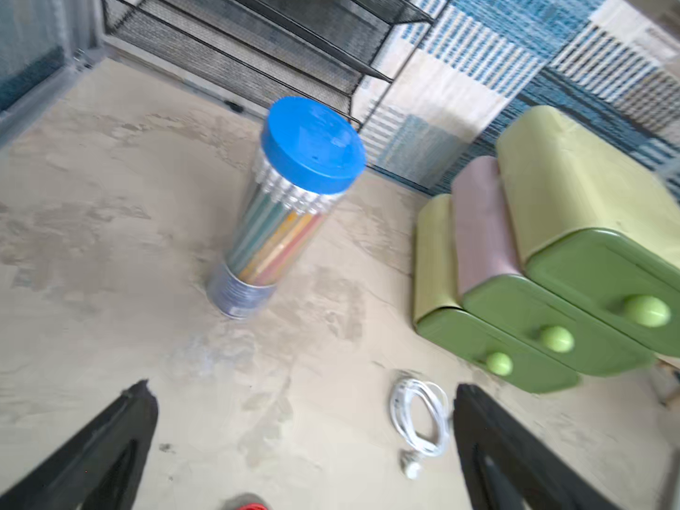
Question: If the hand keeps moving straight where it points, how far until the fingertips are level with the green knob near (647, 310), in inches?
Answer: Approx. 5.5 in.

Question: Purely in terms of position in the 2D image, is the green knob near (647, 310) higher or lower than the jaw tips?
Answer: In the 2D image, the green knob near (647, 310) appears higher than the jaw tips.

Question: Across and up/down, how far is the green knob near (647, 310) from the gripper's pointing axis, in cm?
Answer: Move 28.4 cm right and 9.2 cm down.

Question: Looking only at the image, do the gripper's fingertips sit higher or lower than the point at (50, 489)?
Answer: In the image, the gripper's fingertips appear higher than the point at (50, 489).

